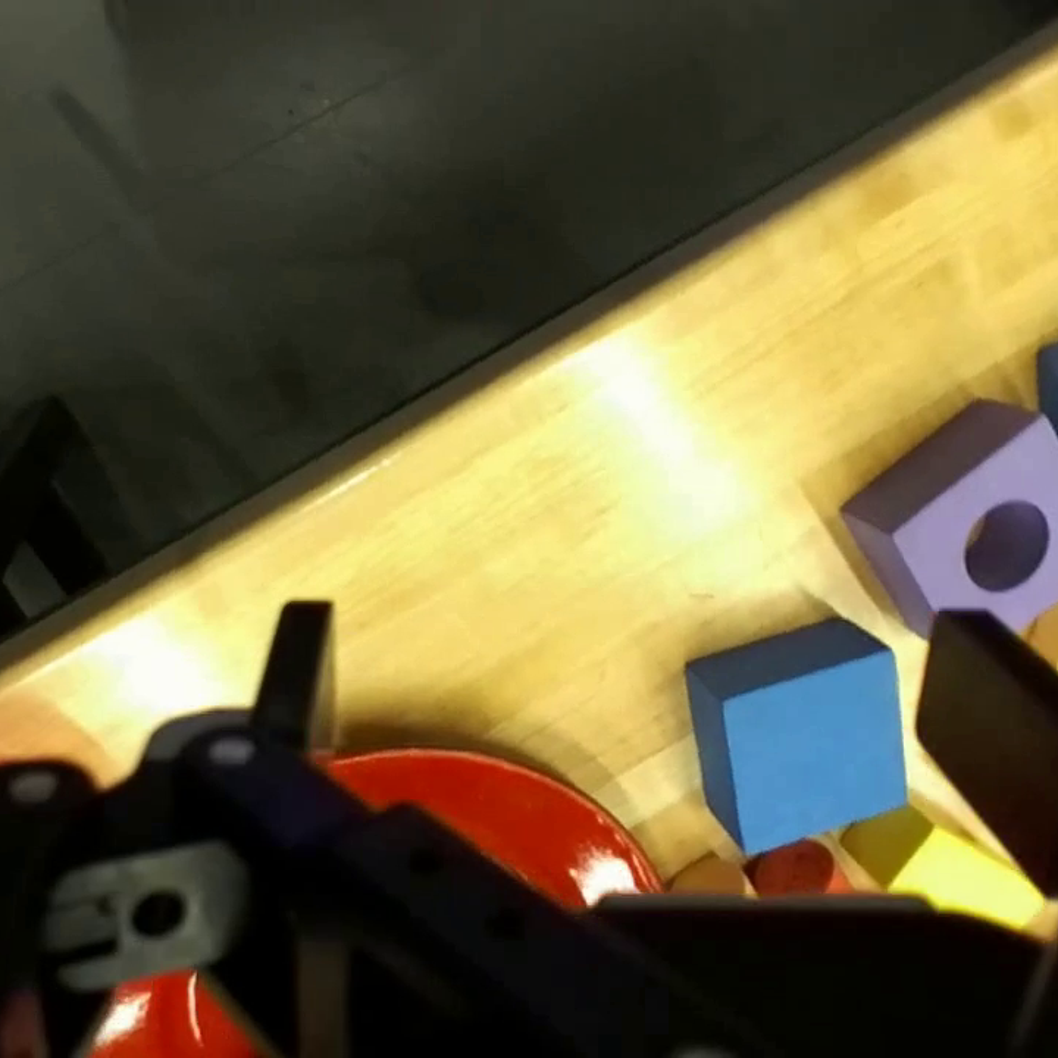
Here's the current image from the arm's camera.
- Could the gripper sweep through the whole right half of the photo and hit the blue block at (807, 744)?
Options: yes | no
- yes
- Suppose the blue block at (807, 744) gets nudged to the left in the picture; would it end up more centred?
Options: no | yes
- yes
